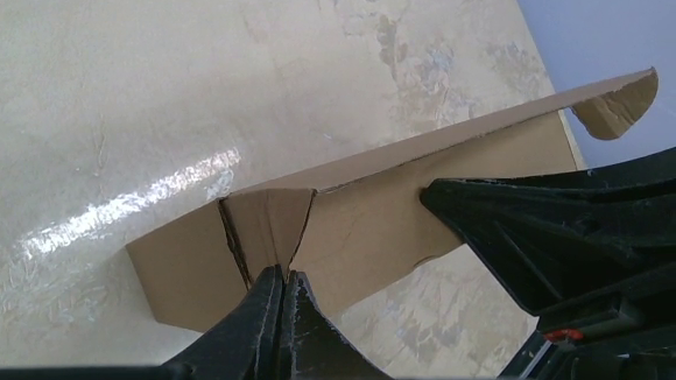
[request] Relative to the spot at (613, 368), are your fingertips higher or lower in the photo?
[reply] Higher
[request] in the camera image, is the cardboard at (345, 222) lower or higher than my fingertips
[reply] Higher
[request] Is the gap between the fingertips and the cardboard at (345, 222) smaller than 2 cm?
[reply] Nope
